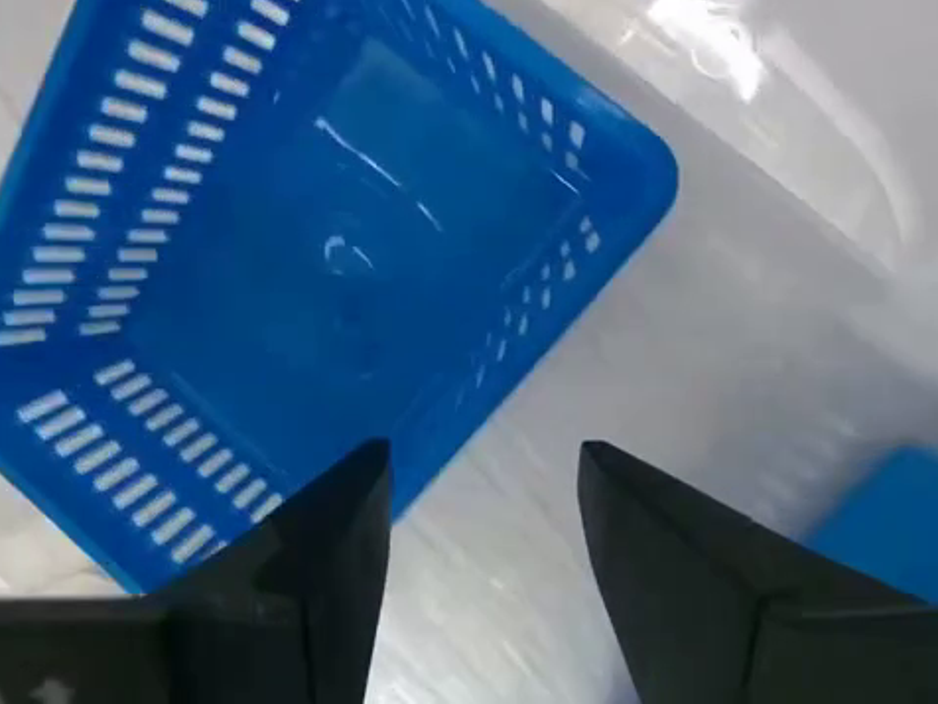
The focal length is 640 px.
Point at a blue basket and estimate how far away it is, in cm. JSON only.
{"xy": [330, 200], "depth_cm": 18.6}
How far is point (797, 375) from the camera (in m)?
0.16
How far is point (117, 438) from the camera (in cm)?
18.4
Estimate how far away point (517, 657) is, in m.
0.21
